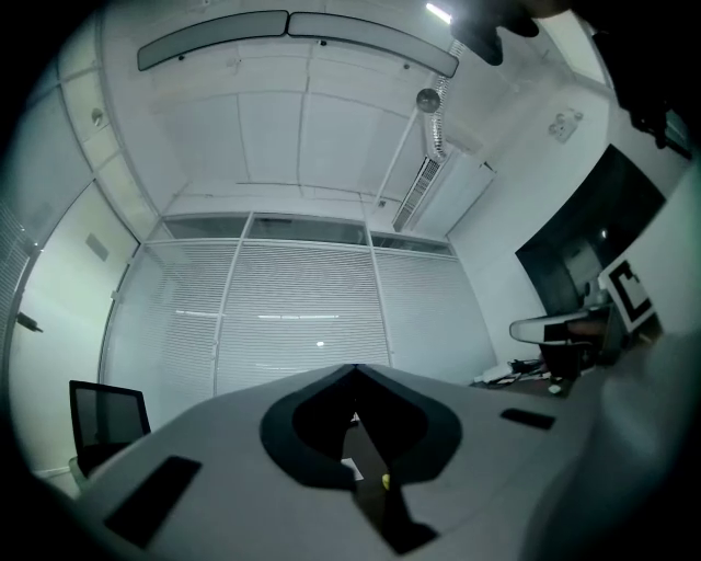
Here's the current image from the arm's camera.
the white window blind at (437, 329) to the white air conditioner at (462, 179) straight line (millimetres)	1548
